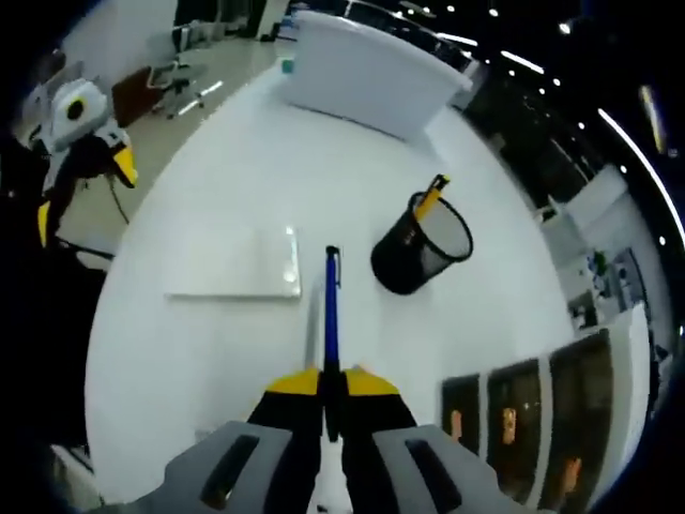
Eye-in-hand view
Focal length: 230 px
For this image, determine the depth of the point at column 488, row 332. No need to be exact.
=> 30cm
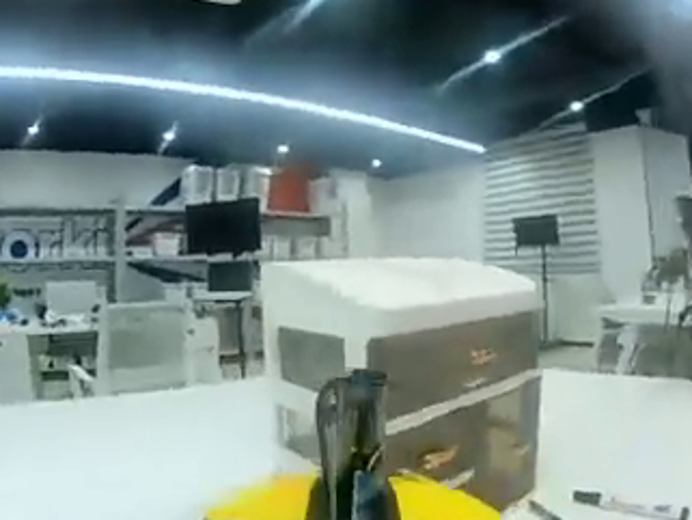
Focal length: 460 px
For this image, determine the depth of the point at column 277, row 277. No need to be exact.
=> 39cm
